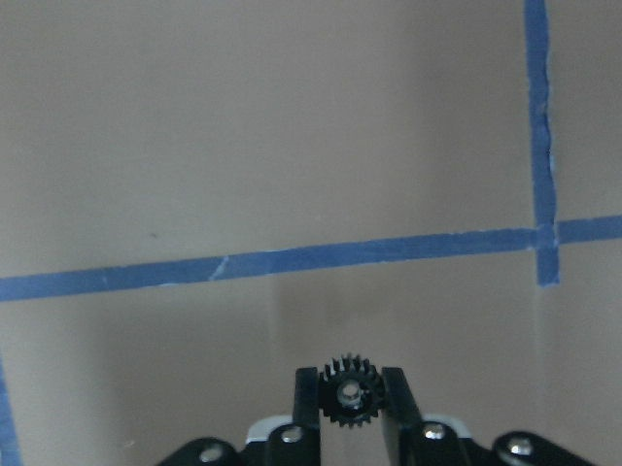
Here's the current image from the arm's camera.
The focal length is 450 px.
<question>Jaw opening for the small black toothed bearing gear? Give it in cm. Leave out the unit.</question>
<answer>2.0</answer>
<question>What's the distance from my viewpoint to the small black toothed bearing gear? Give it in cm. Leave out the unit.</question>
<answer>14.5</answer>
